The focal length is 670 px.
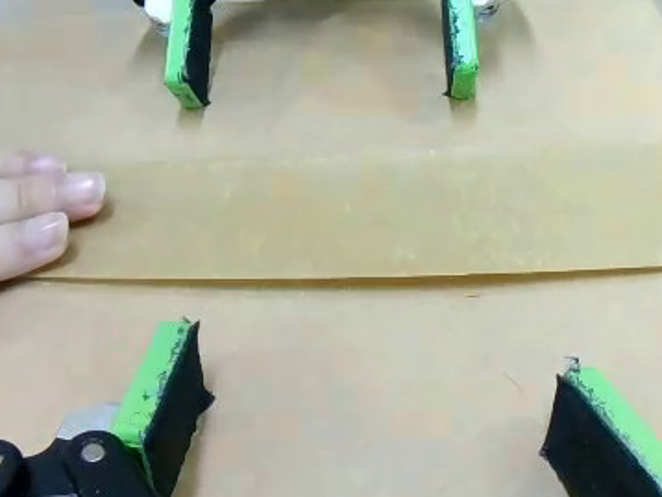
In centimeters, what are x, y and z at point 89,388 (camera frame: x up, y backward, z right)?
(-3.5, -15.6, -5.9)

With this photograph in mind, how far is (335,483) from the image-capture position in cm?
13.9

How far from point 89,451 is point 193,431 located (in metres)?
0.043

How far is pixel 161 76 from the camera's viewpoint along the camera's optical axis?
23.8 cm

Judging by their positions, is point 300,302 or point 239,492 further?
point 300,302

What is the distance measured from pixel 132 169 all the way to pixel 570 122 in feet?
0.465

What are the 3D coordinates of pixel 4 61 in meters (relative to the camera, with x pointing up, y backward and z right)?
(0.077, -0.257, -0.140)

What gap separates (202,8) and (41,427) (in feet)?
0.486

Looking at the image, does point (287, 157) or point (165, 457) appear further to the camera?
point (287, 157)

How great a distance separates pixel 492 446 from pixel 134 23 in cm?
21.9

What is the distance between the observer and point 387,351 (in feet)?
0.525

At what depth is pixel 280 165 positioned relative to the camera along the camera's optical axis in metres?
0.205

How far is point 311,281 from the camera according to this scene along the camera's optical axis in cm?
17.7

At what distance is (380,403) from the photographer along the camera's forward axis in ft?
0.493

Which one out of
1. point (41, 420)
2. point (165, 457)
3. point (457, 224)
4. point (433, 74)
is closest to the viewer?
point (165, 457)

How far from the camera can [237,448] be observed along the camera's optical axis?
0.478 feet

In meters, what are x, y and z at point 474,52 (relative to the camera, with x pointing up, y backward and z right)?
(0.061, -0.200, 0.045)

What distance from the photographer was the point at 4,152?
187 millimetres

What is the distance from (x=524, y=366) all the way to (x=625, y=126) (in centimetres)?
9.6

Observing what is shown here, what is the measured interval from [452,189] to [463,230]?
15 mm

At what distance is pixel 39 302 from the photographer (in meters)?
0.177

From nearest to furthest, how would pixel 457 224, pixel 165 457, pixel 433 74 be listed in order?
pixel 165 457, pixel 457 224, pixel 433 74

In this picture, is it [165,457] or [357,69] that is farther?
[357,69]
